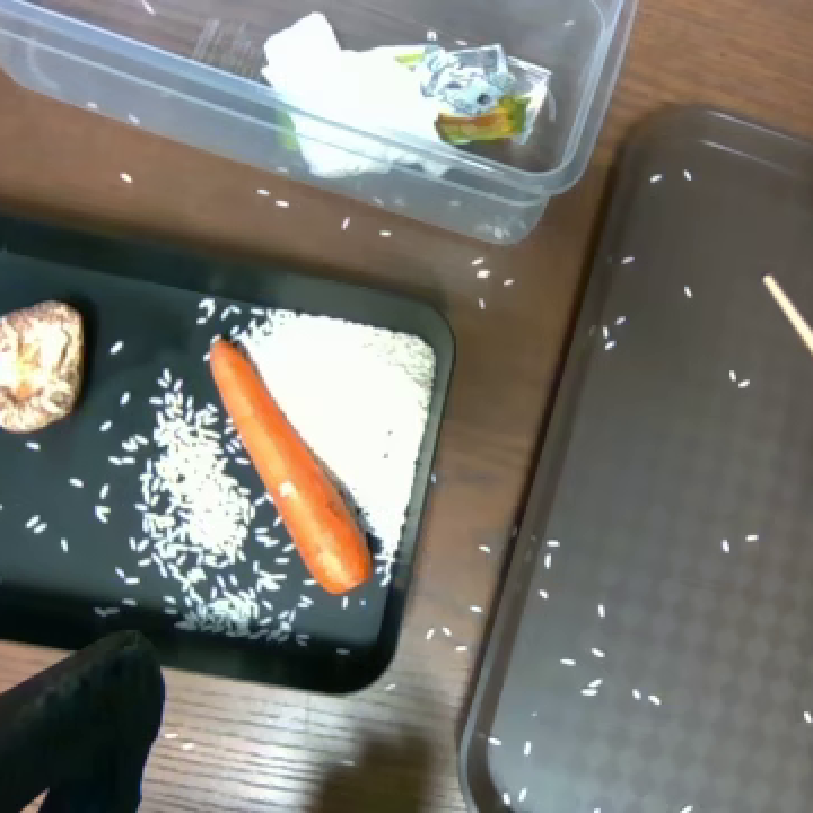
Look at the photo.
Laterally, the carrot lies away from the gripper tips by 9.4cm left.
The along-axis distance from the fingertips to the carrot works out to 22.1cm.
